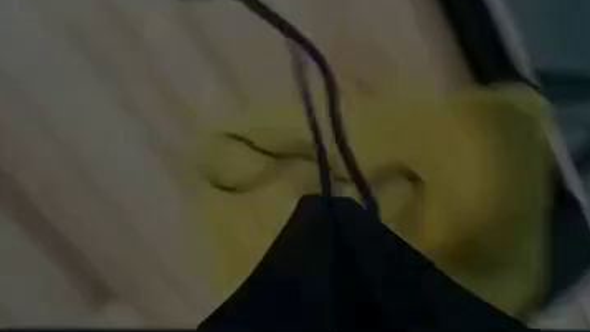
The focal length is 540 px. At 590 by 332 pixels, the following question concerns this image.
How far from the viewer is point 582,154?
148.6 cm

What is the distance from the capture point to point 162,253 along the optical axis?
0.969 ft

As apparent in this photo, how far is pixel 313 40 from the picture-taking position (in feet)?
0.96

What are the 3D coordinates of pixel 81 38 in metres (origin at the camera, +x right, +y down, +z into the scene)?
(-0.104, -0.062, 0.254)

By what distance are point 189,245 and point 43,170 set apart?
3.37 inches

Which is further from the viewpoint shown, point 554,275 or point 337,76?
point 554,275

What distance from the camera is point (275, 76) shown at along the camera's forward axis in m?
0.29

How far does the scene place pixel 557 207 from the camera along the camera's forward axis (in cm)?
36.1

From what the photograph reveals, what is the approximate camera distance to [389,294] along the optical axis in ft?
0.22

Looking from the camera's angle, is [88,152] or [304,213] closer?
[304,213]

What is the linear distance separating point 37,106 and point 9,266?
83 mm

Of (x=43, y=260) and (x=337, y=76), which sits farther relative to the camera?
(x=337, y=76)

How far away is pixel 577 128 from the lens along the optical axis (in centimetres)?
145.9

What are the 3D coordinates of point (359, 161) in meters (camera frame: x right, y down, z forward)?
(0.038, -0.003, 0.321)

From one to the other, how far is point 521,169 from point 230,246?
16.7 cm

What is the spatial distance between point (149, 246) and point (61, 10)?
0.13 meters

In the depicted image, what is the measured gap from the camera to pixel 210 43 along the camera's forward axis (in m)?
0.28
